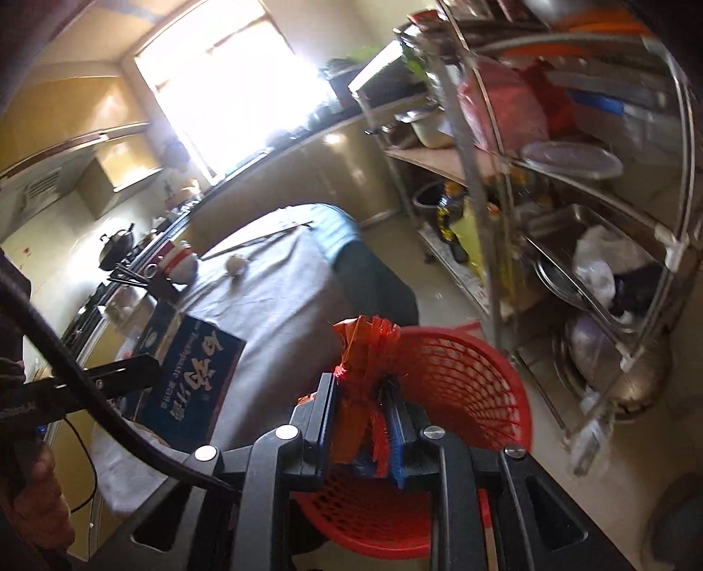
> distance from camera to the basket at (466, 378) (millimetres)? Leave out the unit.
285
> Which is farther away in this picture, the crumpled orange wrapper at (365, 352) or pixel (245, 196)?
pixel (245, 196)
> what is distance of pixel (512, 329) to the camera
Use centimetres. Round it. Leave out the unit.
65
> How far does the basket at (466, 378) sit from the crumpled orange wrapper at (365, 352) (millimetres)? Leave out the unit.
222
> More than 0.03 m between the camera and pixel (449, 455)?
Yes
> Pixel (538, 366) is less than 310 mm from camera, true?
No
